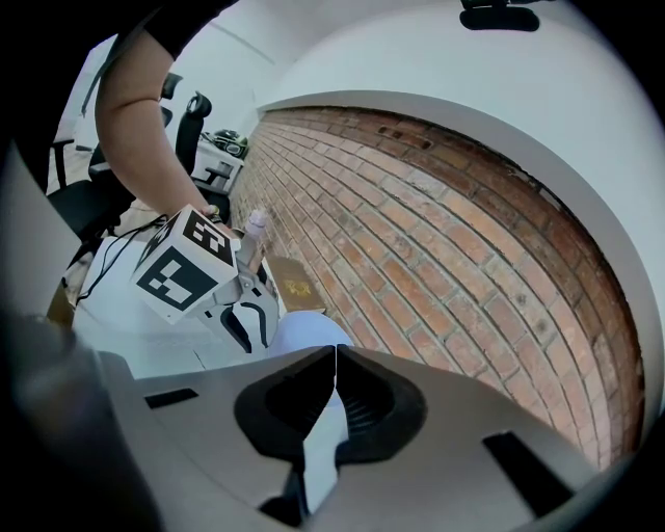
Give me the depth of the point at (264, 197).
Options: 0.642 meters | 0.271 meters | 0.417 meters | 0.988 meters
0.988 meters
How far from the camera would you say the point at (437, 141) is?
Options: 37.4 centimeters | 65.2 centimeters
37.4 centimeters
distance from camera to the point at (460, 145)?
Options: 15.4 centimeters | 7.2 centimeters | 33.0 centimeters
33.0 centimeters
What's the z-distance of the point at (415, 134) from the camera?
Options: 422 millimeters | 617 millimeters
422 millimeters
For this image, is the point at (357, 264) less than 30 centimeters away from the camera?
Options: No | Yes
No
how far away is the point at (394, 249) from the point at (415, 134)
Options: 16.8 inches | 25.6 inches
16.8 inches
